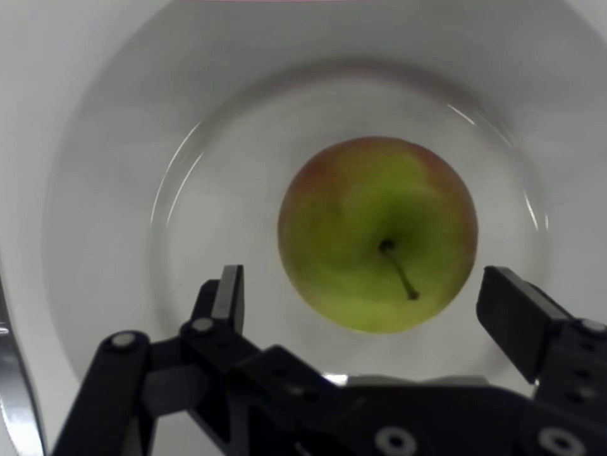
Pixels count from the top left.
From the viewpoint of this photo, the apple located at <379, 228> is 13 centimetres away.
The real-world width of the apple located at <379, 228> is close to 6 centimetres.
